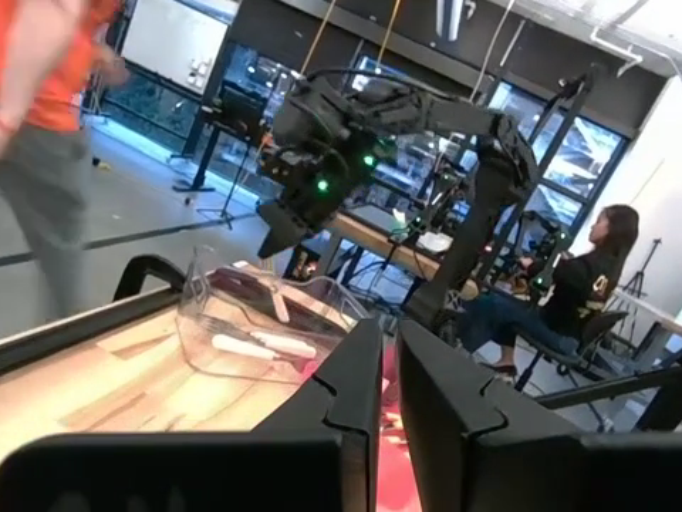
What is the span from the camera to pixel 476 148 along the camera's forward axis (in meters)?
0.653

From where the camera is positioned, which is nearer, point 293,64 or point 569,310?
point 569,310

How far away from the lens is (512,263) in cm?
273.4

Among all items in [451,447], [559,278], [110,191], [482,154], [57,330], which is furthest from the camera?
[110,191]

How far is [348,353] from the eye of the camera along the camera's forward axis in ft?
0.277

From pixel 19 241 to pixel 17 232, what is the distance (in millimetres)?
115

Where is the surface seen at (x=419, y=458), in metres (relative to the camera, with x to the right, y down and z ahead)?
(0.014, 0.037, 0.083)

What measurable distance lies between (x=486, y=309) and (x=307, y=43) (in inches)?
129.27

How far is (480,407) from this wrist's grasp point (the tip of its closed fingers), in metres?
0.046

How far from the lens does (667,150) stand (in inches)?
167.59

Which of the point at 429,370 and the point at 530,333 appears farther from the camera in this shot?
the point at 530,333

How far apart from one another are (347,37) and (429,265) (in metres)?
3.299

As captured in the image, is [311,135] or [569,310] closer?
[311,135]

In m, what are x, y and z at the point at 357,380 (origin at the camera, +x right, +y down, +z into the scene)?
(0.003, 0.020, 0.073)

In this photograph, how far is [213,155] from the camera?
468.9 centimetres

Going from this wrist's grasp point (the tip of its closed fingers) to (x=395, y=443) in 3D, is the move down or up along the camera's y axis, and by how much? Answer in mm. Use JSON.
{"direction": "down", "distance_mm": 217}

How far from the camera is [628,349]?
12.403 feet

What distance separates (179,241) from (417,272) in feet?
6.113

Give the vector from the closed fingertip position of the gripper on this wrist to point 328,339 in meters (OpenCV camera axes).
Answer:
(-0.031, 0.116, 0.647)

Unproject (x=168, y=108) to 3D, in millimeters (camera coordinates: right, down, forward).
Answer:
(-1812, -1545, 4852)

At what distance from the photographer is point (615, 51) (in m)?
4.226

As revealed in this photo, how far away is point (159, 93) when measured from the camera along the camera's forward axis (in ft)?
15.892

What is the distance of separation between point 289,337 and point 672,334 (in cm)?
388.3

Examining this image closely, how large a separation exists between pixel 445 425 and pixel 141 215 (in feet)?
11.788

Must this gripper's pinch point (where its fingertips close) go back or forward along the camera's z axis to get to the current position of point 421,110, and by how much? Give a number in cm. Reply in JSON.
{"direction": "forward", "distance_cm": 42.0}

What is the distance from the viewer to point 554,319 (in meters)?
2.510

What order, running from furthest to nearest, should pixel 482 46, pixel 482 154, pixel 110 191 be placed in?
pixel 482 46
pixel 110 191
pixel 482 154
